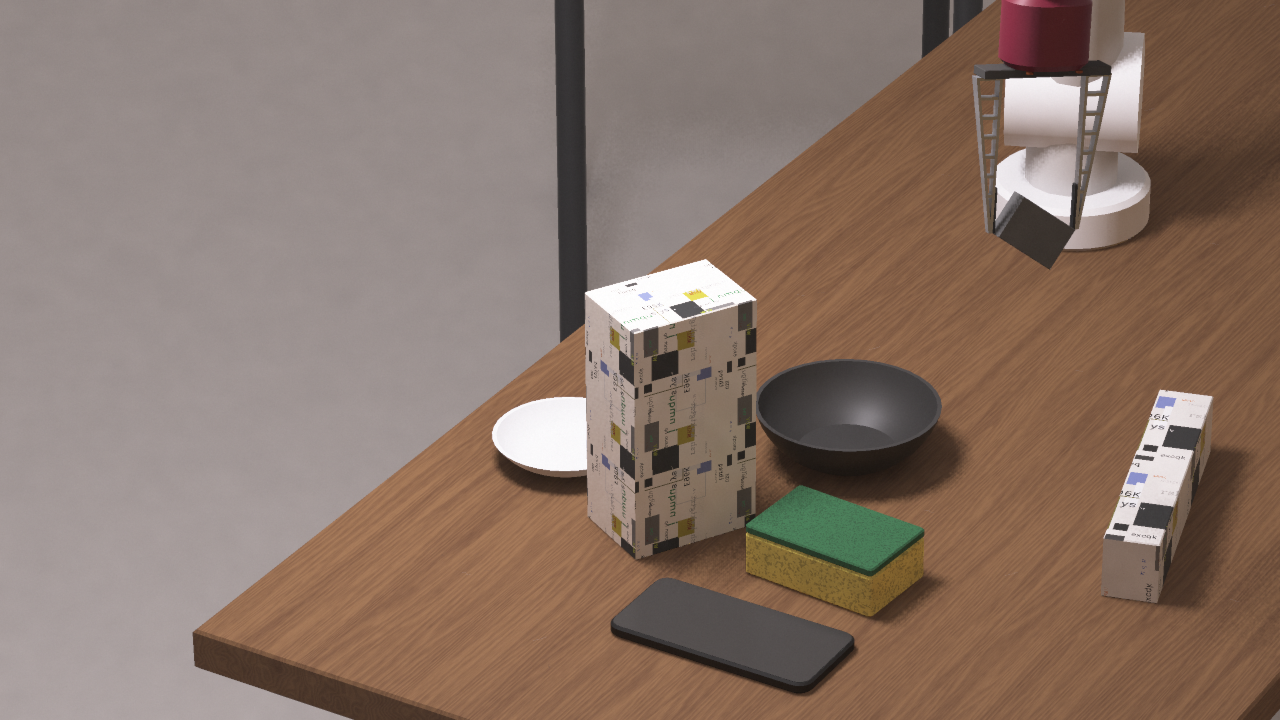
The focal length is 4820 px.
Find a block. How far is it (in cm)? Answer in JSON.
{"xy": [1032, 230], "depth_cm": 307.9}
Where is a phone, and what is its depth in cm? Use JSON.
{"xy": [733, 635], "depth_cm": 310.8}
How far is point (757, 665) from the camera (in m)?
3.08
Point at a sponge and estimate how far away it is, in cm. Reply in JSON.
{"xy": [834, 550], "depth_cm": 314.3}
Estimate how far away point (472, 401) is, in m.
4.72
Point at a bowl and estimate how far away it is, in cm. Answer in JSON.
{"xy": [545, 436], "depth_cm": 334.4}
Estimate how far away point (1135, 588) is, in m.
3.15
